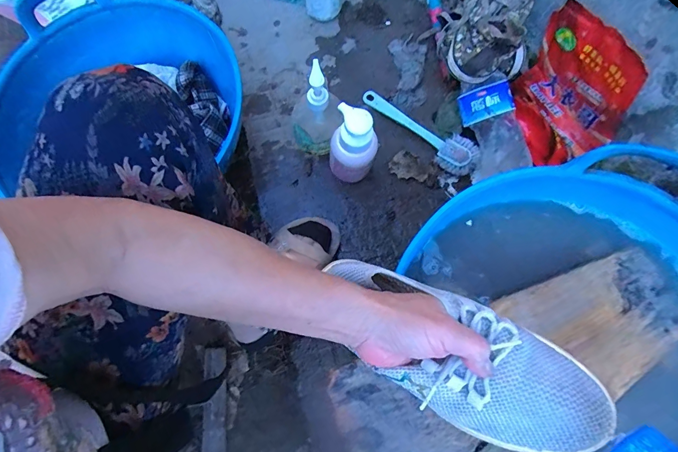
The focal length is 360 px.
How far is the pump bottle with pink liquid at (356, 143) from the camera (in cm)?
53.0
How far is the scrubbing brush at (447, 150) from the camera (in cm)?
59.8
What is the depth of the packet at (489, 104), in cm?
56.0
